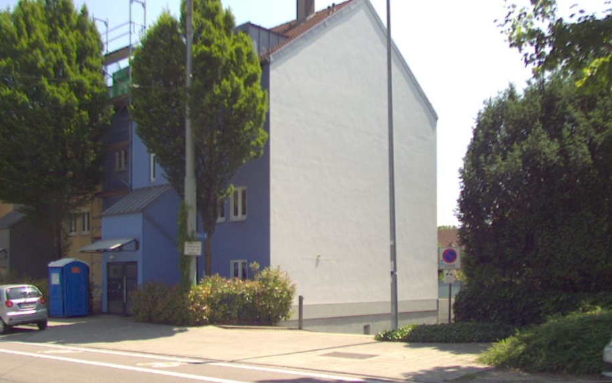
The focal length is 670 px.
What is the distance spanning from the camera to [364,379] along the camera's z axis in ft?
34.8

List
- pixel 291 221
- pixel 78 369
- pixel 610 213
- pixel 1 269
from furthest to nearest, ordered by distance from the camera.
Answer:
pixel 1 269 → pixel 291 221 → pixel 610 213 → pixel 78 369

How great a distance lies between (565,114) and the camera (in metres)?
15.8

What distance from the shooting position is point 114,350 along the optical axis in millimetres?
16235

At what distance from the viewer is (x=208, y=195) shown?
23101mm

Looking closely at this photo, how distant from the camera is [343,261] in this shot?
27284mm

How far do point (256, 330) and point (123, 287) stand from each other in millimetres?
6947

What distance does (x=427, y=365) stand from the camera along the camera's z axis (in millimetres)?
11937

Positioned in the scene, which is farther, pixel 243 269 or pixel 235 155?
pixel 243 269

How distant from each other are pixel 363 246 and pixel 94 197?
491 inches

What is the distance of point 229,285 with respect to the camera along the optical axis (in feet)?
73.6

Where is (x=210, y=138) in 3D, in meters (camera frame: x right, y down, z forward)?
(-2.96, -1.56, 21.12)

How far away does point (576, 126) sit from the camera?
51.0 ft

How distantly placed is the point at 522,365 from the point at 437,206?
22035mm

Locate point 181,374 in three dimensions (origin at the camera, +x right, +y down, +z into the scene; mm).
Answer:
(-2081, 2955, 10924)

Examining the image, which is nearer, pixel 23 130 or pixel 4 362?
pixel 4 362

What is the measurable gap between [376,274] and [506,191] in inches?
557

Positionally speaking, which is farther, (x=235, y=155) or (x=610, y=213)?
(x=235, y=155)

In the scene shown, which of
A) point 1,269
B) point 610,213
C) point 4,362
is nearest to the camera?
point 4,362

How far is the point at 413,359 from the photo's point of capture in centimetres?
1267

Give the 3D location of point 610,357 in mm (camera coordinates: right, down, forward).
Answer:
(4087, 2152, 8817)

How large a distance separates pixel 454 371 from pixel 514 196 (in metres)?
5.60

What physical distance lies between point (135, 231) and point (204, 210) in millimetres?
4048
